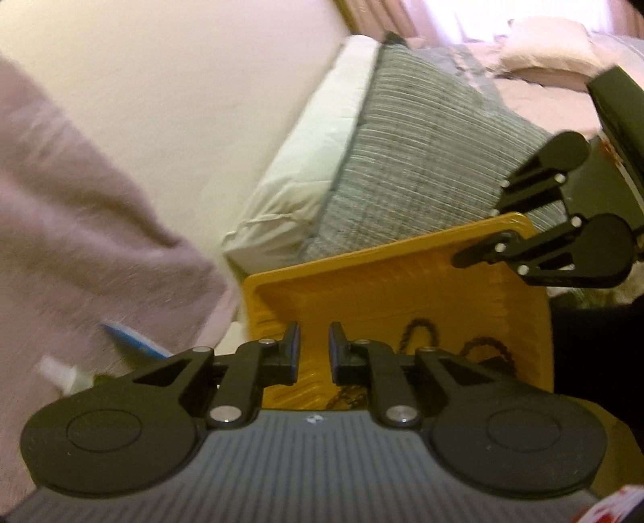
(1) Find the depth of the spot at 451,332. A rough figure will do.
Solution: Roughly 25 cm.
(2) Camera-to-spot at 211,50 range? A rough figure will do.
Solution: Roughly 45 cm.
(3) Which sits further from the lens, the spot at 265,435 or the spot at 457,321?
Solution: The more distant is the spot at 457,321.
(4) Let me know whether the spot at 88,334 is farther from the camera than 10 cm. Write 1 for yes and 0 for no.
Solution: 1
